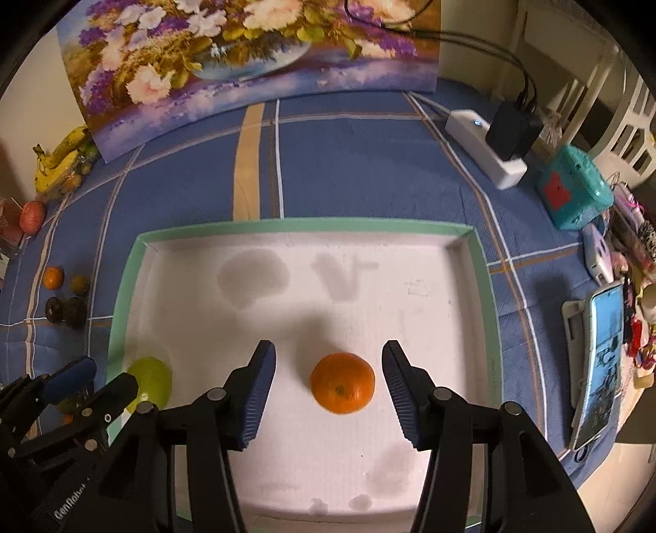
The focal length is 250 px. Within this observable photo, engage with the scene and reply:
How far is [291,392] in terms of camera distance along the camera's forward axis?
0.519 ft

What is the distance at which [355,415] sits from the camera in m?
0.151

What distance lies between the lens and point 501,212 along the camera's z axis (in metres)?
0.204

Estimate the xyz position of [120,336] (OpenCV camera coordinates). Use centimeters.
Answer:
(-17.3, 4.6, 15.5)

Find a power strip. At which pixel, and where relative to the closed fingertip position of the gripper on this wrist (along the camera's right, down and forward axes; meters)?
(488, 152), offset (0.180, -0.181, 0.081)

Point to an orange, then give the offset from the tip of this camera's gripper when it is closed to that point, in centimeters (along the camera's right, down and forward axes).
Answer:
(342, 383), offset (0.8, 1.9, -0.2)

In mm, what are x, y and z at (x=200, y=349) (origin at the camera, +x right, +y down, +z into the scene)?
(-97, 52, 170)

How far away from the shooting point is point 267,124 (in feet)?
0.851

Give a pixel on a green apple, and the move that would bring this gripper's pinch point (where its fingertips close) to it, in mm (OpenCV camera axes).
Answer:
(152, 379), offset (-123, 32, 5)

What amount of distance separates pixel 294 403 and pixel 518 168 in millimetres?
320

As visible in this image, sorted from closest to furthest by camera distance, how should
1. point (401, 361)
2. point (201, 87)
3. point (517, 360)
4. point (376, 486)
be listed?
point (401, 361), point (376, 486), point (517, 360), point (201, 87)

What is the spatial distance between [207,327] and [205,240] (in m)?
0.072

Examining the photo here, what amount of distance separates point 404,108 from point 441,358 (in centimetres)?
31.5

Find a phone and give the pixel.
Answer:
[603,361]

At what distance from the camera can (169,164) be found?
249 mm

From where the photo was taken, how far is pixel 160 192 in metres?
0.231

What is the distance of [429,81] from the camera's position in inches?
10.77

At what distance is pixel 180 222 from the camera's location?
0.212 m

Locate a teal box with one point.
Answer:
[574,189]

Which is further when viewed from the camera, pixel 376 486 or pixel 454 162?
pixel 454 162
